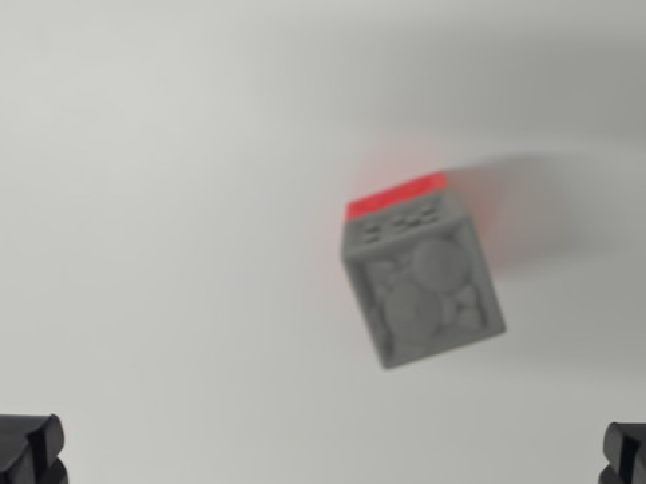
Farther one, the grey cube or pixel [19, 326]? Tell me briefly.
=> The farther one is pixel [19, 326].
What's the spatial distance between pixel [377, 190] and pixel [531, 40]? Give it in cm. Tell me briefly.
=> They're about 11 cm apart.
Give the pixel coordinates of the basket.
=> I don't see any basket in this image.
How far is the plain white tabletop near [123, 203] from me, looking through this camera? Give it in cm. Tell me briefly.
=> It's 38 cm away.
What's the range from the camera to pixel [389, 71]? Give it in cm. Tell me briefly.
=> I'd estimate 35 cm.
